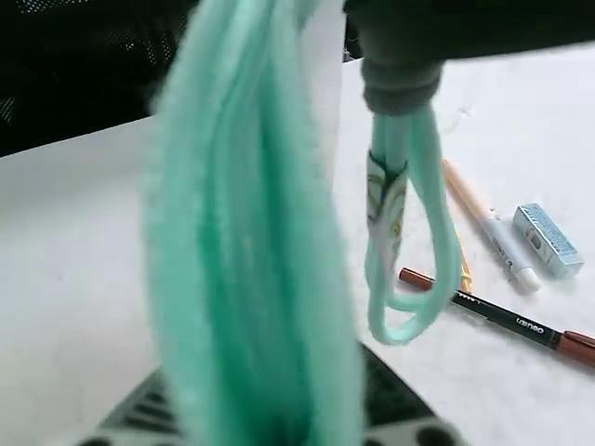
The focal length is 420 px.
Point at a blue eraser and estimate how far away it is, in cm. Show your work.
Location: (548, 240)
Opposite edges: (518, 205), (574, 274)
Span in the image = √((574 - 518)² + (274 - 205)²) = 89 px
Real span ≈ 6.1 cm
Depth = focal length × real span / span in the image = 420 × 6.1 / 89 = 28.8 cm
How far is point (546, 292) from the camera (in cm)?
27.6
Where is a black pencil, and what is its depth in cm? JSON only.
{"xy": [502, 315], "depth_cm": 25.8}
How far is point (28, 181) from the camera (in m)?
0.377
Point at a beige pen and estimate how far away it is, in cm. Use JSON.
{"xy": [483, 224], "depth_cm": 31.9}
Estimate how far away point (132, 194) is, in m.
0.365
